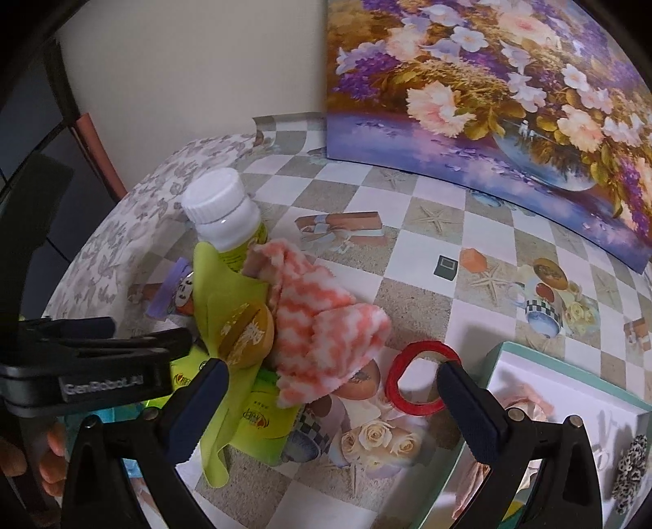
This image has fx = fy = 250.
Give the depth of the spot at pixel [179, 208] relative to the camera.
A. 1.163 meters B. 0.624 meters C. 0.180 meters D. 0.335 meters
D
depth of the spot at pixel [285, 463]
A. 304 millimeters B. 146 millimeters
B
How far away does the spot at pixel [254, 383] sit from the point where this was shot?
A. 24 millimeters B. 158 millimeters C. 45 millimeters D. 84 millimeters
B
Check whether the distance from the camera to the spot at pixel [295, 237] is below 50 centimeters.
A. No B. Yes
B
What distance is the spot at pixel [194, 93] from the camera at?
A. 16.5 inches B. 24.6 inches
A
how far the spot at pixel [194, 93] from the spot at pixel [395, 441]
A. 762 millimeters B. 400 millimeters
A
